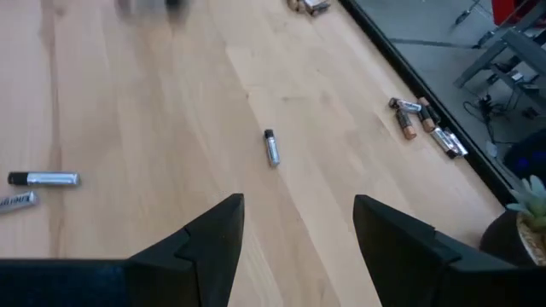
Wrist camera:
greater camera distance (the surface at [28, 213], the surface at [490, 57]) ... The surface at [490, 57].
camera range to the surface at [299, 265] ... 0.241 metres.
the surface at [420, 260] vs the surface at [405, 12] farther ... The surface at [405, 12].
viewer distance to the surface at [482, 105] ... 2.356 metres.
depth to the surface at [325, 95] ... 0.387 metres.
